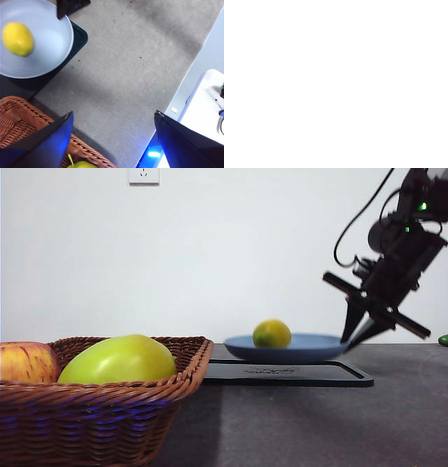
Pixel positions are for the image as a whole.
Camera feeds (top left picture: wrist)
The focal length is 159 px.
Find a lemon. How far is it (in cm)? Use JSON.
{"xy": [17, 39], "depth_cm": 34.1}
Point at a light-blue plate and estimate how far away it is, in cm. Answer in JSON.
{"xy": [53, 42], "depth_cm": 41.4}
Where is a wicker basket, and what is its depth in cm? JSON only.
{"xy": [21, 119], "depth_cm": 34.6}
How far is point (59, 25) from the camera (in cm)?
42.8
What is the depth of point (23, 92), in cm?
37.0
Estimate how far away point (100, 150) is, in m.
0.354
